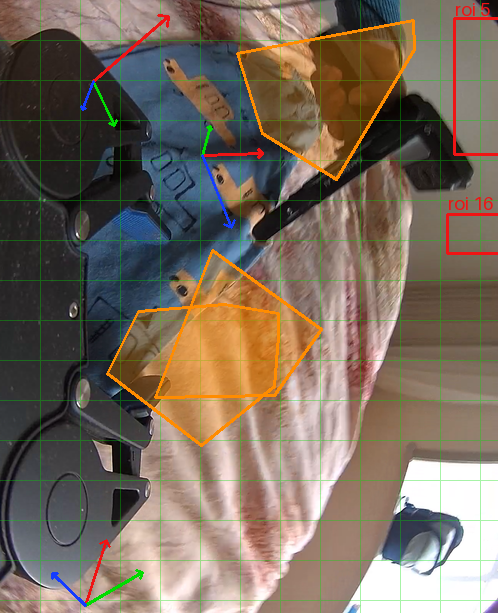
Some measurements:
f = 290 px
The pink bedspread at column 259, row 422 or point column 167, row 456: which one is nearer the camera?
point column 167, row 456
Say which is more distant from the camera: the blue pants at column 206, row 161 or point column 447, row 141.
blue pants at column 206, row 161
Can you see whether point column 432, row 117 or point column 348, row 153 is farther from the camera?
point column 348, row 153
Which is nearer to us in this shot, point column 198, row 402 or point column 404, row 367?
point column 198, row 402
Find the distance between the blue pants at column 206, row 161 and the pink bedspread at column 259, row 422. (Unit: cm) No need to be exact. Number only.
21
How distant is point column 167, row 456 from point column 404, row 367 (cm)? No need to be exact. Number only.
169
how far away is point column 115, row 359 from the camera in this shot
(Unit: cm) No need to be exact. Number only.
14
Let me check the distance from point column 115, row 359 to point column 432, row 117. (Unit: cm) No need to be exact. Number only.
24
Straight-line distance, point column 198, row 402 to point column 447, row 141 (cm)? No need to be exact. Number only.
24
